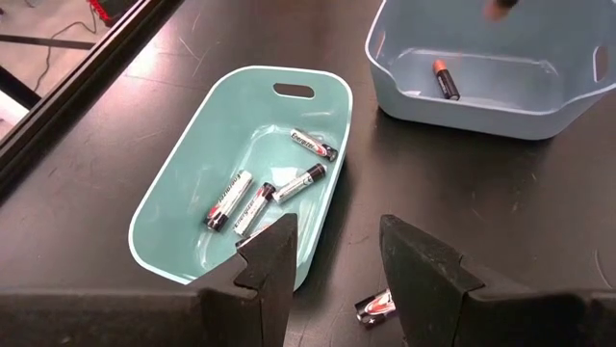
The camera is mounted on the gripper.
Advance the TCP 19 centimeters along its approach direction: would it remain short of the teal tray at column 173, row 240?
No
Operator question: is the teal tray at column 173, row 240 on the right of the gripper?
No
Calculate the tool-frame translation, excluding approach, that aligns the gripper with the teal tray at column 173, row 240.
9.9 centimeters left, then 5.2 centimeters down
